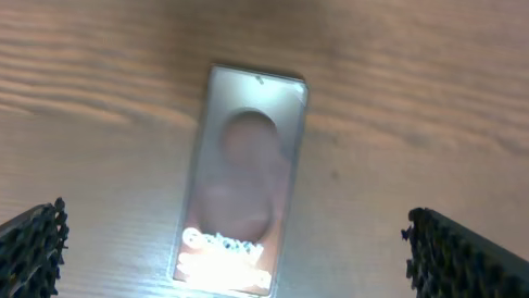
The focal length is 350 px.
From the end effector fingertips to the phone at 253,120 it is 17.7 cm.
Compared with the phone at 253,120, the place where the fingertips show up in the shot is lower.
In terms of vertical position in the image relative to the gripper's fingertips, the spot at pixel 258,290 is further down.
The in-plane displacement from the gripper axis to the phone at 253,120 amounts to 0.7 cm right and 5.9 cm down.
